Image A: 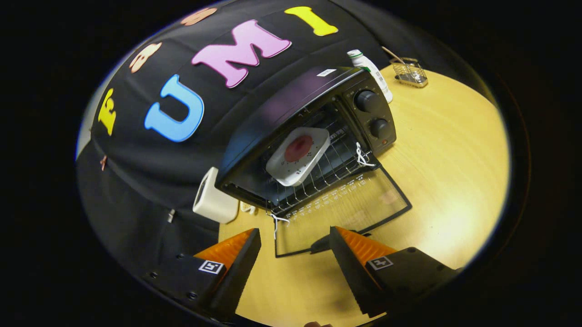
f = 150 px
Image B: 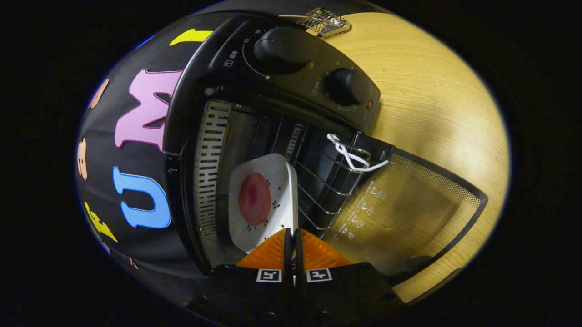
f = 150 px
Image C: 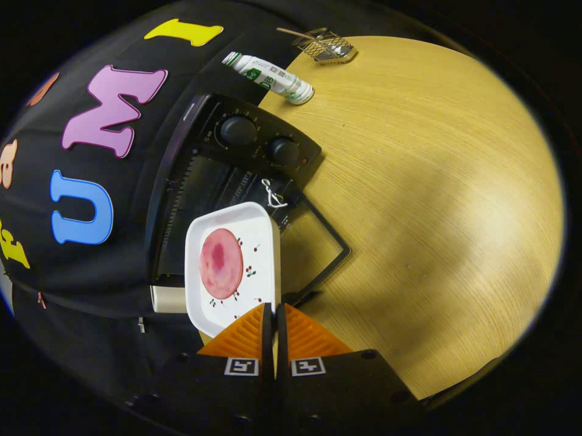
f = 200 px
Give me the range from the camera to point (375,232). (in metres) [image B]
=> 0.148 m
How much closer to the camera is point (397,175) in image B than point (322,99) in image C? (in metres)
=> 0.177 m
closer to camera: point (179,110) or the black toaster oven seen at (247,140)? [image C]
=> the black toaster oven seen at (247,140)
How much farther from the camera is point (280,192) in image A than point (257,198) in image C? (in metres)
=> 0.070 m
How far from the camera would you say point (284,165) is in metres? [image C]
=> 0.242 m
